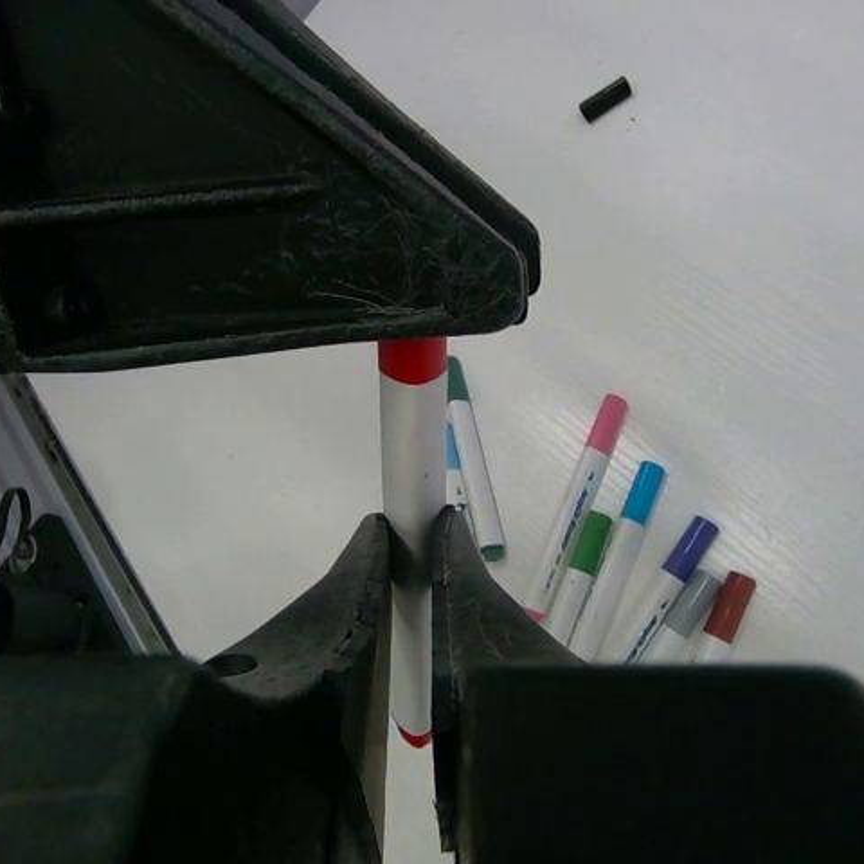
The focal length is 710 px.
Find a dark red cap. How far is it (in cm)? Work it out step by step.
Position in the image: (737, 589)
Edges: (717, 638), (743, 575)
Apparent size = √((743 − 717)² + (638 − 575)²) = 68 px
Real size ≈ 3.0 cm
Depth = focal length × real size ÷ apparent size = 710 × 3.0 ÷ 68 = 31.3 cm
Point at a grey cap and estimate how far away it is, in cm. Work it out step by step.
Position in the image: (693, 603)
Edges: (675, 631), (713, 574)
Apparent size = √((713 − 675)² + (631 − 574)²) = 69 px
Real size ≈ 3.1 cm
Depth = focal length × real size ÷ apparent size = 710 × 3.1 ÷ 69 = 31.9 cm
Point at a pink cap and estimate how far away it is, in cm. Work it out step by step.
Position in the image: (612, 413)
Edges: (598, 449), (618, 398)
Apparent size = √((618 − 598)² + (449 − 398)²) = 55 px
Real size ≈ 2.8 cm
Depth = focal length × real size ÷ apparent size = 710 × 2.8 ÷ 55 = 36.1 cm
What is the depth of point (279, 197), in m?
0.105
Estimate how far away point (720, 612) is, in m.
0.309
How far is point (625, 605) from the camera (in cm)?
33.1
